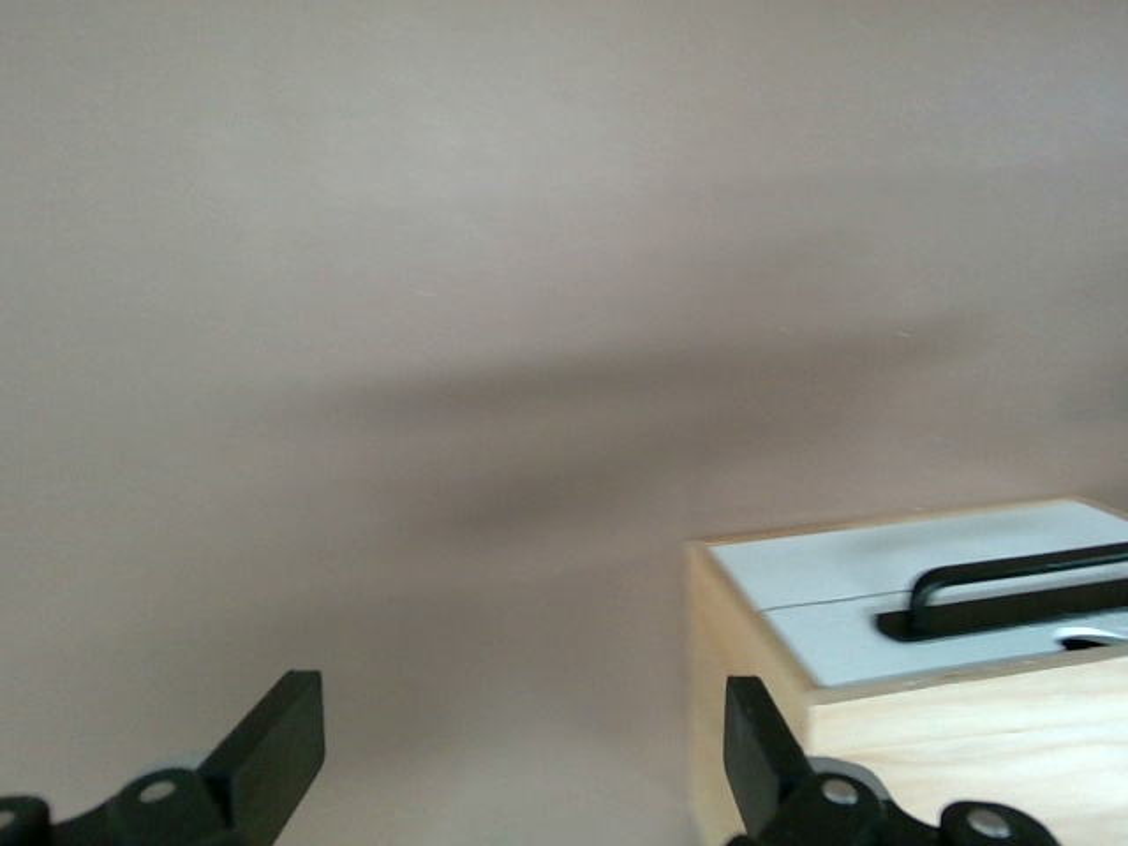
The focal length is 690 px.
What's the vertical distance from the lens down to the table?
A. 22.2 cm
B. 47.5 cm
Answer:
B. 47.5 cm
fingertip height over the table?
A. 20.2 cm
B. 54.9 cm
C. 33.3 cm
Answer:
C. 33.3 cm
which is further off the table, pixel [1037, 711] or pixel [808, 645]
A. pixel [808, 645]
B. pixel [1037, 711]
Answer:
B. pixel [1037, 711]
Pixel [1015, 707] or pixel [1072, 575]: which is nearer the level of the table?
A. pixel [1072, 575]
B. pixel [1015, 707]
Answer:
A. pixel [1072, 575]
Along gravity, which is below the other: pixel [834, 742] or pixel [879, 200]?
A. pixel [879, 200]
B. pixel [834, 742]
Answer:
A. pixel [879, 200]
